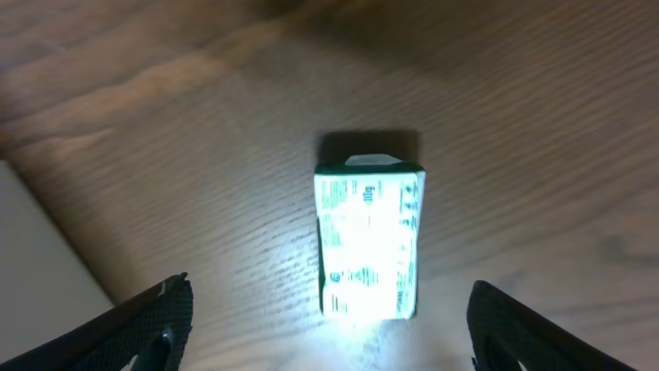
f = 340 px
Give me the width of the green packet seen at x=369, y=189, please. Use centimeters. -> 5 cm
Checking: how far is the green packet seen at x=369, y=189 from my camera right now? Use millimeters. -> 166 mm
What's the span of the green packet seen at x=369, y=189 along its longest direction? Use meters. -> 0.09 m
